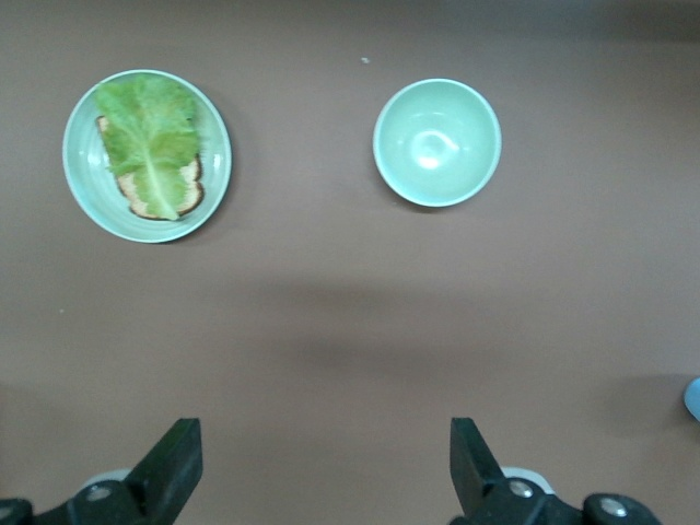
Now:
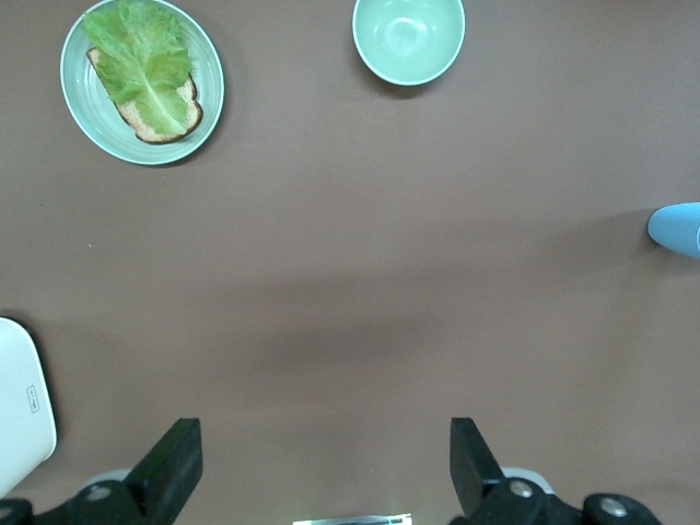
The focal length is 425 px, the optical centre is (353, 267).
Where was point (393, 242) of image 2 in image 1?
[387, 363]
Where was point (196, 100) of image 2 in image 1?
[199, 181]
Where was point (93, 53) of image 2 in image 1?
[102, 120]
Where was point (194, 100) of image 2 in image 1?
[196, 181]
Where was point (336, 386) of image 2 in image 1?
[298, 510]
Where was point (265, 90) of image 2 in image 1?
[274, 181]
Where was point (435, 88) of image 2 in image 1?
[460, 209]
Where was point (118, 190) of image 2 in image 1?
[102, 260]
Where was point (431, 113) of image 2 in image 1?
[450, 232]
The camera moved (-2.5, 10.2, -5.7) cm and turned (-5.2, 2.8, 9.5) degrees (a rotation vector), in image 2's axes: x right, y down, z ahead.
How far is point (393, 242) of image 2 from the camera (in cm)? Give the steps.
Same point in image 1: (387, 363)
Lens distortion: small
Without the rotation = (387, 363) rotated by (5.2, -2.8, -9.5) degrees = (378, 318)
Disparity in y = 318 - 242 = 76 px
Pixels from centre = 318 - 267 = 51 px
Depth = (focal length × move down - pixels from centre × move ahead) / disparity = (425 × 10.2 - 51 × (-5.7)) / 76 = (4335 - (-290.7)) / 76 = 4625.7 / 76 = 60.9 cm
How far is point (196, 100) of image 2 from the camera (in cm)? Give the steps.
Same point in image 1: (199, 181)
Lens distortion: small
Without the rotation = (199, 181) rotated by (5.2, -2.8, -9.5) degrees = (156, 168)
Disparity in y = 168 - 100 = 68 px
Pixels from centre = 168 - 267 = -99 px
Depth = (focal length × move down - pixels from centre × move ahead) / disparity = (425 × 10.2 - (-99) × (-5.7)) / 68 = (4335 - 564.3) / 68 = 3770.7 / 68 = 55.5 cm
